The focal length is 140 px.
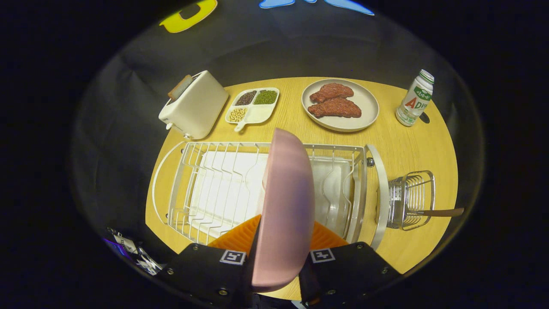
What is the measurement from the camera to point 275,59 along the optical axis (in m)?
0.380

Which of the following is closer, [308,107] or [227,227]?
[227,227]

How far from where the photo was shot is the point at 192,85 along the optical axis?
11.47 inches

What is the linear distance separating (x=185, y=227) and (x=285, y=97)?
525 mm

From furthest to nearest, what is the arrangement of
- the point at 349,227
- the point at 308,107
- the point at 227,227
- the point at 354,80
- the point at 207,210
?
1. the point at 354,80
2. the point at 308,107
3. the point at 207,210
4. the point at 227,227
5. the point at 349,227

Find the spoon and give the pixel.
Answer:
(437, 212)

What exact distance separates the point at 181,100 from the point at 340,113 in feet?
1.322

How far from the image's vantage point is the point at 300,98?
359 mm

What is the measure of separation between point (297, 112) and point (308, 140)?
101mm

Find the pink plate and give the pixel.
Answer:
(285, 206)

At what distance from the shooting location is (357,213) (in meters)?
0.195

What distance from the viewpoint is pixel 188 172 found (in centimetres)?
34.6

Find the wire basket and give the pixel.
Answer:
[411, 197]

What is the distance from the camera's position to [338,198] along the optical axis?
223mm

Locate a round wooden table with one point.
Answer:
(403, 146)

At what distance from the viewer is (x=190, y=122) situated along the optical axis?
12.78 inches

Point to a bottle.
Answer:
(415, 98)

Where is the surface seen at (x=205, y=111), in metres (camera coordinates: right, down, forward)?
(-0.221, -0.168, 0.361)

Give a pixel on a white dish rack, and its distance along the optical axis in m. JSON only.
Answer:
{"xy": [223, 189], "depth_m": 0.290}

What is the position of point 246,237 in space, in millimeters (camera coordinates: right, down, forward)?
(-26, 70, 93)

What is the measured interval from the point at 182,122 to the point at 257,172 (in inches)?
10.58

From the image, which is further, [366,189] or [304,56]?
[304,56]

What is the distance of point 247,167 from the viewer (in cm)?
29.8
